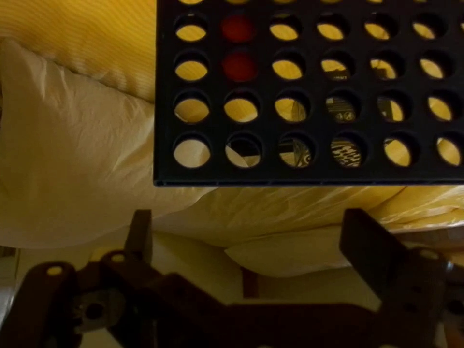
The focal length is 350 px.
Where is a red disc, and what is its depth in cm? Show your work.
Position in the image: (239, 64)
Edge pixels: (223, 70), (255, 63)
Apparent size = √((255 − 223)² + (70 − 63)²) = 33 px
True size ≈ 2.3 cm
Distance = focal length × true size ÷ apparent size = 350 × 2.3 ÷ 33 = 24.4 cm
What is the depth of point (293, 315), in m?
0.092
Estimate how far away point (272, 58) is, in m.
0.250
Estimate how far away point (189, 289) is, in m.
0.093
